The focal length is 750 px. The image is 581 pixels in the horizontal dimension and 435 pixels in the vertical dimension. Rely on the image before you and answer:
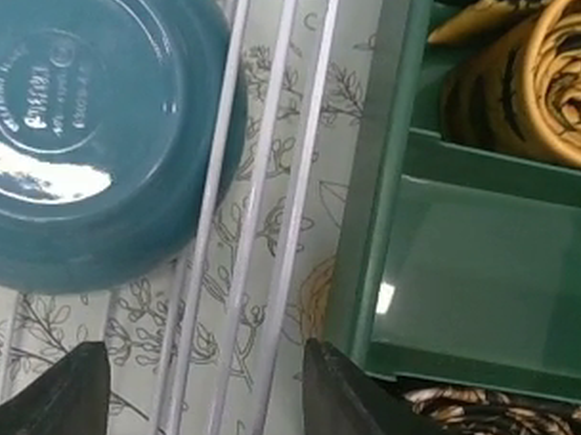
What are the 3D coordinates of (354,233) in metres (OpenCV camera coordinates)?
(0.017, 0.005, 0.212)

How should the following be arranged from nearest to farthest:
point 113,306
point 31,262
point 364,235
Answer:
point 364,235
point 31,262
point 113,306

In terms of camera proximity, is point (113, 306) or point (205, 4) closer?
point (205, 4)

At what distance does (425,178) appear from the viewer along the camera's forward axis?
0.262 meters

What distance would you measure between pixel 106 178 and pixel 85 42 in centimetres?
3.6

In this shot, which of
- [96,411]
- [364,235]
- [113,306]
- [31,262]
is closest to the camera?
[96,411]

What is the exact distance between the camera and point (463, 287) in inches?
10.38

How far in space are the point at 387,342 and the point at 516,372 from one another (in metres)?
0.042

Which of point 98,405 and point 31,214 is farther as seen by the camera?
point 31,214

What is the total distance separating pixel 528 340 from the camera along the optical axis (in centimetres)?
26.6

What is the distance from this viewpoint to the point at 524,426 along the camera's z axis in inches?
8.43

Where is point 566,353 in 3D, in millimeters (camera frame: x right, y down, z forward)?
(95, 48, 268)

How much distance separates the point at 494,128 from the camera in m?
0.223

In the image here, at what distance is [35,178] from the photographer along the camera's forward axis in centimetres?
19.7

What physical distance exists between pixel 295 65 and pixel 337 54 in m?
0.015

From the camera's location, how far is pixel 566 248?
26.9 cm

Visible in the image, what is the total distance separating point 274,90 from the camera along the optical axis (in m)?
0.251

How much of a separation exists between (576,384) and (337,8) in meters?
0.147

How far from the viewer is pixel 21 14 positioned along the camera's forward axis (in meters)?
0.197

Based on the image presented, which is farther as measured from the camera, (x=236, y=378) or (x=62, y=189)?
(x=236, y=378)

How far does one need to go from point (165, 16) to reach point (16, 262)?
3.16 inches

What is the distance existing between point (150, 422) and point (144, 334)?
30mm

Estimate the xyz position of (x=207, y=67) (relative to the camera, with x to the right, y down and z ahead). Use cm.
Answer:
(-2.4, -4.2, 21.2)
